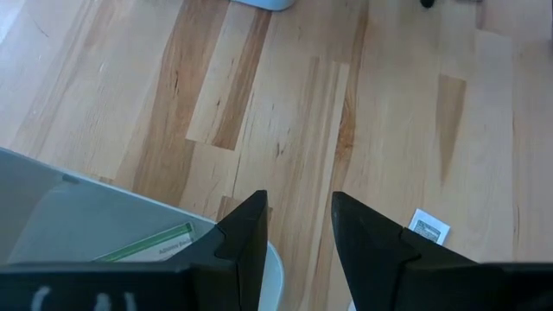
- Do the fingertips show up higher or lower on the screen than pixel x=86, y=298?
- The fingertips are higher in the image.
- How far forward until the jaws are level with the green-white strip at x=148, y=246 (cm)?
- The approach depth from the fingertips to the green-white strip at x=148, y=246 is about 8.0 centimetres.
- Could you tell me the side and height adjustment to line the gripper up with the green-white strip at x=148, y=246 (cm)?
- To center the green-white strip at x=148, y=246 on the tool axis, the gripper moves 11.0 centimetres to the left and 8.1 centimetres down.
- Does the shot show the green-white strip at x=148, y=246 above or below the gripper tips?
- In the shot, the green-white strip at x=148, y=246 is below the gripper tips.
